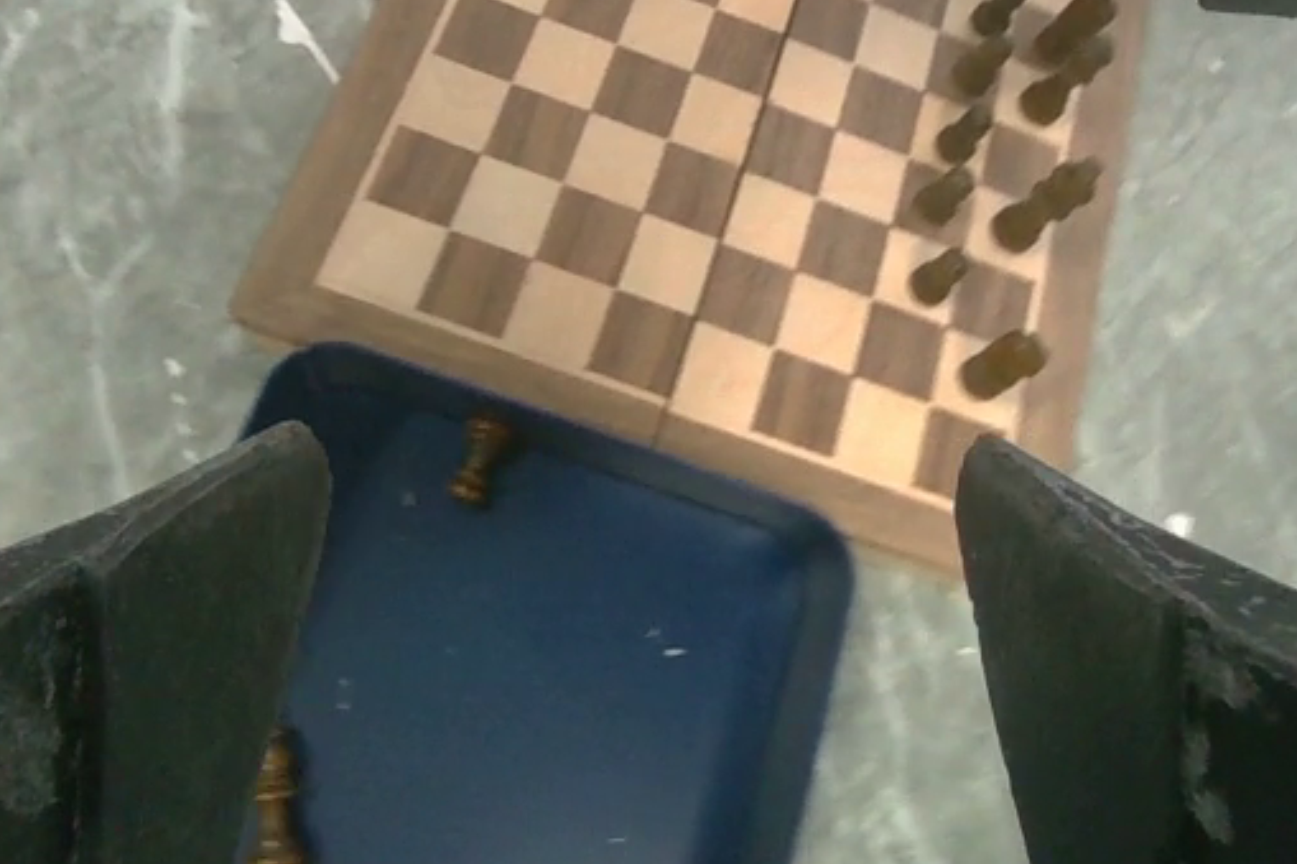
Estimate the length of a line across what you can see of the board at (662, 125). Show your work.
Actual size ≈ 28.4 cm
Edges: (379, 12), (1093, 298)
Size in the image = sqrt((1093 - 379)^2 + (298 - 12)^2) = 769 px
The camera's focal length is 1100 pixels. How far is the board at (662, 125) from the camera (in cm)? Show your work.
Depth = focal length * actual size / size in the image = 1100 * 28.4 / 769 = 40.6 cm
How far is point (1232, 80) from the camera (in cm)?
49.9
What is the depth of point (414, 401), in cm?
36.1
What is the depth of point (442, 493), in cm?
36.5
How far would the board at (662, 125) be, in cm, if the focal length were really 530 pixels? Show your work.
Depth = focal length * actual size / size in the image = 530 * 28.4 / 769 = 19.6 cm
